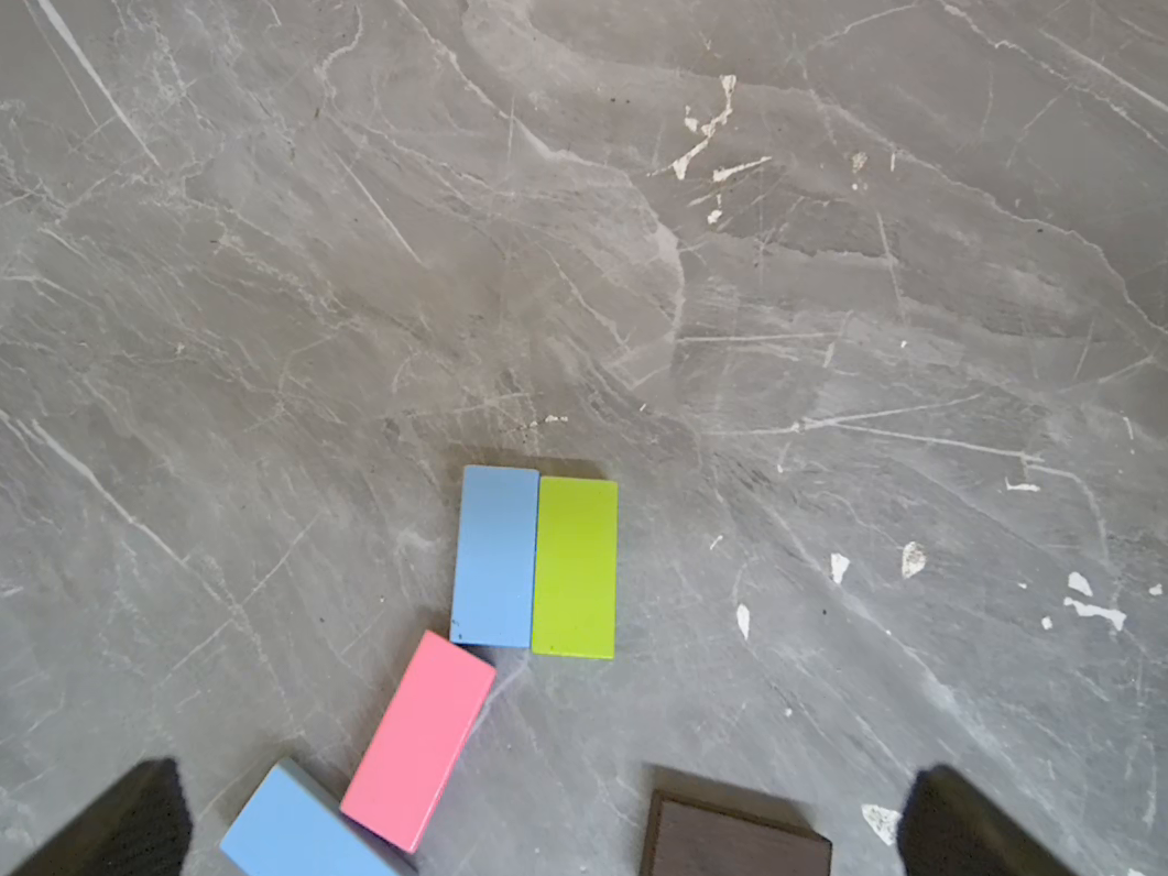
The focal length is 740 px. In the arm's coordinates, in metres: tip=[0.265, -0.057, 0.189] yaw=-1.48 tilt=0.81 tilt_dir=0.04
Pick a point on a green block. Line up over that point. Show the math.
Green block: pixel (578, 506)
Where the gripper would land: (504, 712)
Gap right in the image ≈ 0.027 m
Gap up in the image ≈ 0.068 m
Image right, in the arm's axes = (cos(yaw), sin(yaw)) = (cos(-1.48), sin(-1.48)) = (0.091, -0.996)
Image up, in the arm's axes = (-sin(yaw), cos(yaw)) = (0.996, 0.091)
Move = gap right × image right + gap up × image up = 0.027 × (0.091, -0.996) + 0.068 × (0.996, 0.091) = (0.070, -0.021) m
Goal = tip + move = (0.265, -0.057) + (0.070, -0.021) = (0.335, -0.078) m
Length of the move = √(0.070² + (-0.021)²) = 0.073 m
Already lined up (within 0.02 m)? 0.073 ≥ 0.02, so no
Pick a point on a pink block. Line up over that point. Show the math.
Pink block: pixel (432, 713)
Where the gripper would land: (504, 712)
Gap right in the image ≈ -0.025 m
Gap up in the image ≈ 0.001 m
Image right, in the arm's axes = (cos(yaw), sin(yaw)) = (cos(-1.48), sin(-1.48)) = (0.091, -0.996)
Image up, in the arm's axes = (-sin(yaw), cos(yaw)) = (0.996, 0.091)
Move = gap right × image right + gap up × image up = -0.025 × (0.091, -0.996) + 0.001 × (0.996, 0.091) = (-0.001, 0.025) m
Goal = tip + move = (0.265, -0.057) + (-0.001, 0.025) = (0.264, -0.032) m
Length of the move = √((-0.001)² + 0.025²) = 0.025 m
Already lined up (within 0.02 m)? 0.025 ≥ 0.02, so no
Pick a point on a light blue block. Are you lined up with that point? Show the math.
Light blue block: pixel (321, 868)
Where the gripper would land: (504, 712)
Gap right in the image ≈ -0.059 m
Gap up in the image ≈ -0.043 m
Image right, in the arm's axes = (cos(yaw), sin(yaw)) = (cos(-1.48), sin(-1.48)) = (0.091, -0.996)
Image up, in the arm's axes = (-sin(yaw), cos(yaw)) = (0.996, 0.091)
Move = gap right × image right + gap up × image up = -0.059 × (0.091, -0.996) + (-0.043) × (0.996, 0.091) = (-0.048, 0.055) m
Goal = tip + move = (0.265, -0.057) + (-0.048, 0.055) = (0.217, -0.002) m
Length of the move = √((-0.048)² + 0.055²) = 0.073 m
Lined up (within 0.02 m)? 0.073 ≥ 0.02, so no
